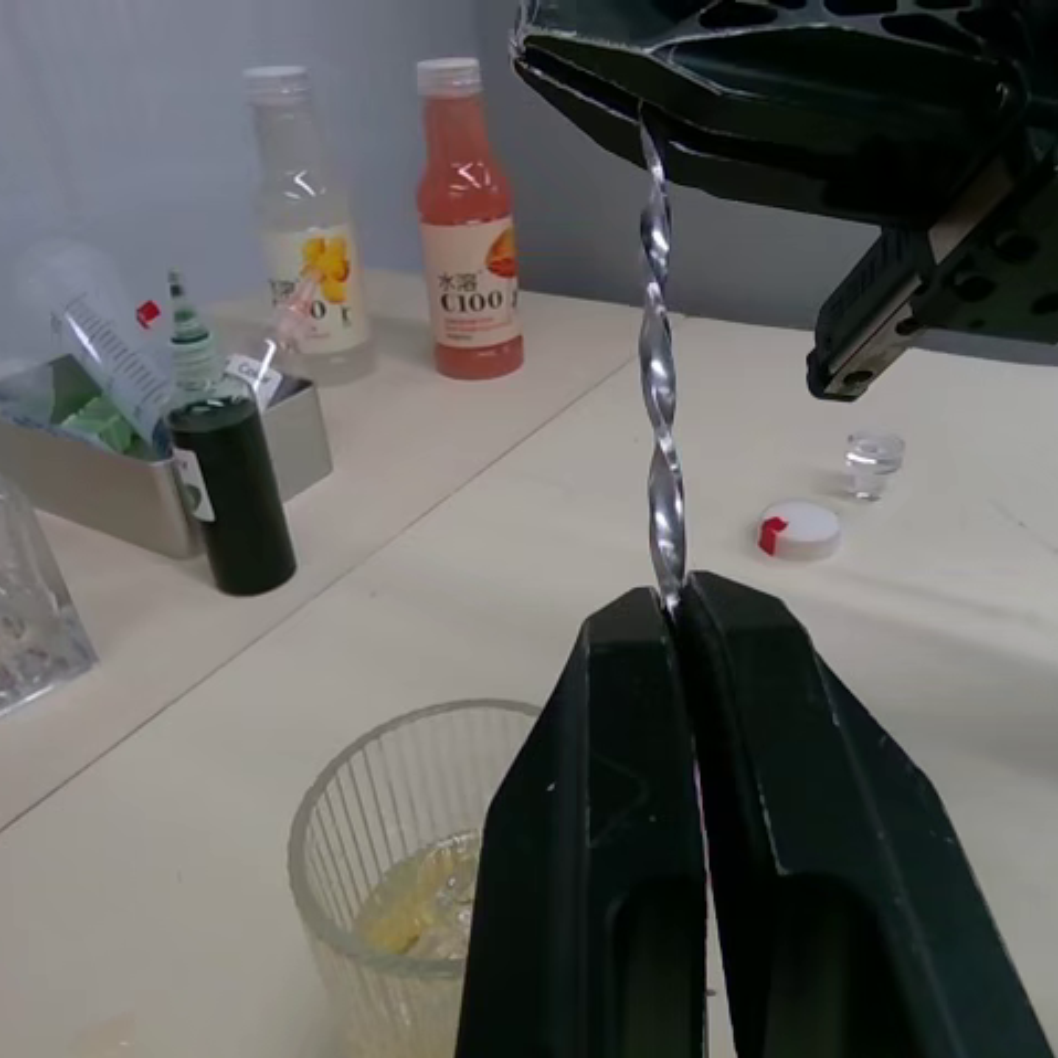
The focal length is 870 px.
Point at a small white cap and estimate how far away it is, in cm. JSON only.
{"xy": [445, 78], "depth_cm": 53.4}
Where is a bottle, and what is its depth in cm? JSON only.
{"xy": [464, 193], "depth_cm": 55.9}
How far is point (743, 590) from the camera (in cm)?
8.4
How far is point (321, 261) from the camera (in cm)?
56.2
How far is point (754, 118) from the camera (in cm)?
11.7
